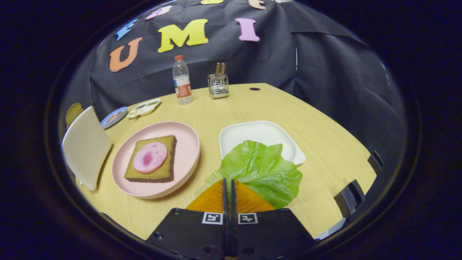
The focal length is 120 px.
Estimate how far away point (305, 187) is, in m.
0.137
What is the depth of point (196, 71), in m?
0.662
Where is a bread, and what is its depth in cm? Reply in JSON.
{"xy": [163, 172], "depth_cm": 15.0}
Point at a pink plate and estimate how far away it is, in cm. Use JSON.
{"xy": [186, 159], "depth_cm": 18.9}
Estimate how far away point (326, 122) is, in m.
0.284
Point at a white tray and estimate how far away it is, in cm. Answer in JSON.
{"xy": [234, 135], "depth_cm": 24.6}
